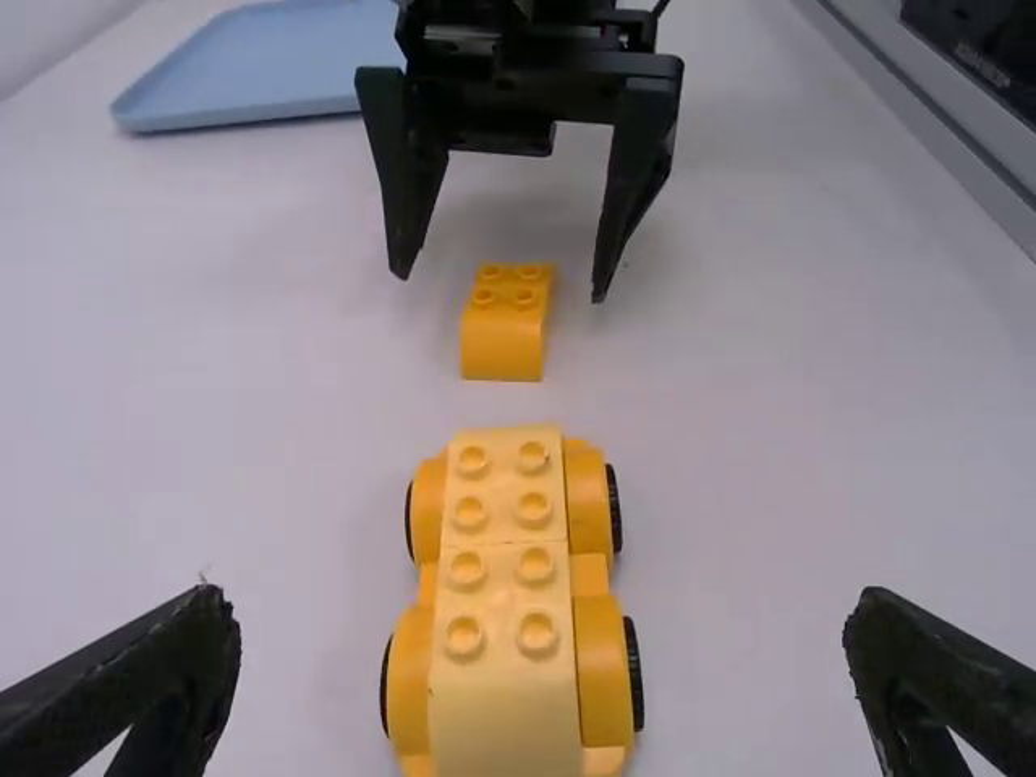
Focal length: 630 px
required jaw opening for the orange-yellow block:
3.2 cm
camera-to-blue tray distance:
52.7 cm
the orange-yellow block z-depth:
24.5 cm
the blue tray at (267,60) / the orange-yellow block at (505,311) distance:
43.2 cm
